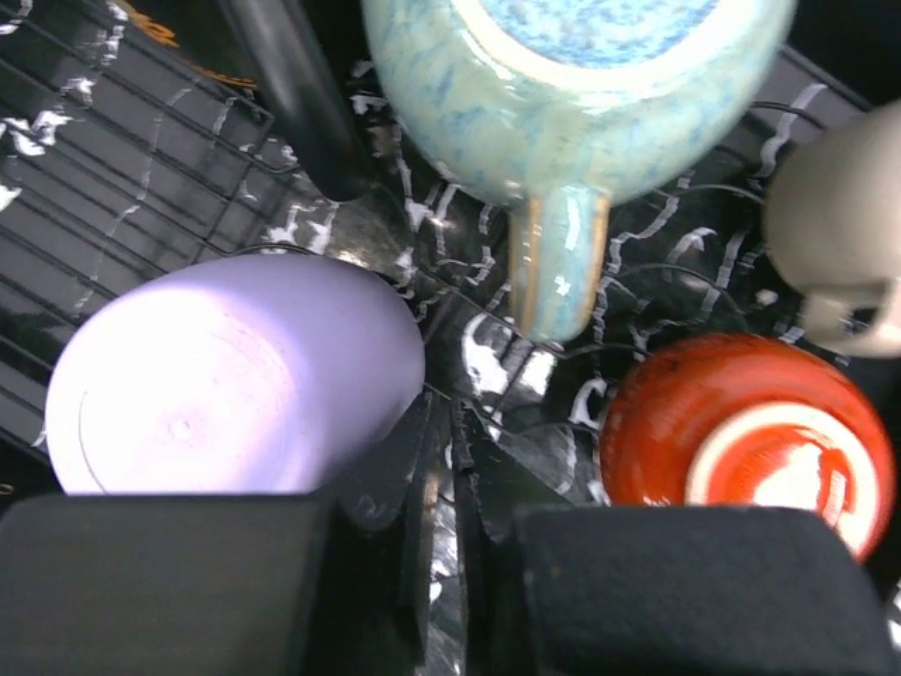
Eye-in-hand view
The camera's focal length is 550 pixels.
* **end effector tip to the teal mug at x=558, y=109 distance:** 8.0 centimetres.
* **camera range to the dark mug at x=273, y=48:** 11.4 centimetres.
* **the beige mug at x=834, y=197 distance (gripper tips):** 13.6 centimetres.
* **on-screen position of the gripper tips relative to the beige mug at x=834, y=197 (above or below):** Below.
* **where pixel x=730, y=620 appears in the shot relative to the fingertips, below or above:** Below.
